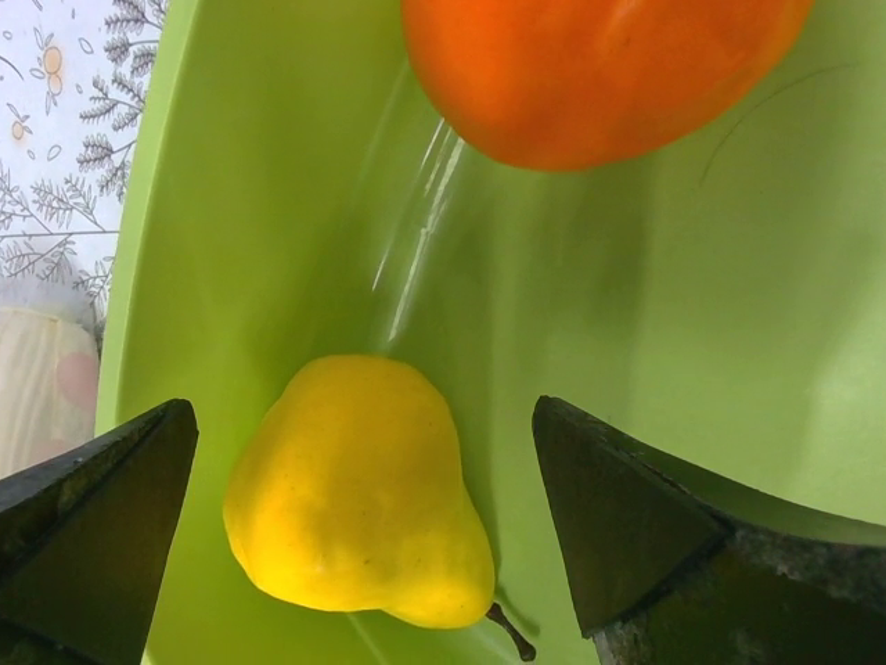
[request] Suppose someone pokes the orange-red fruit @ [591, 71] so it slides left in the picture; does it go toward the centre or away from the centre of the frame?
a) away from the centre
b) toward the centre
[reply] b
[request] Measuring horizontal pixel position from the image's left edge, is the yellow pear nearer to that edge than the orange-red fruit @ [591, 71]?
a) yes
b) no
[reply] a
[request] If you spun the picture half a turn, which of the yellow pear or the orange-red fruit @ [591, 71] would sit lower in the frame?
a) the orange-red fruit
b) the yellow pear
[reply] a
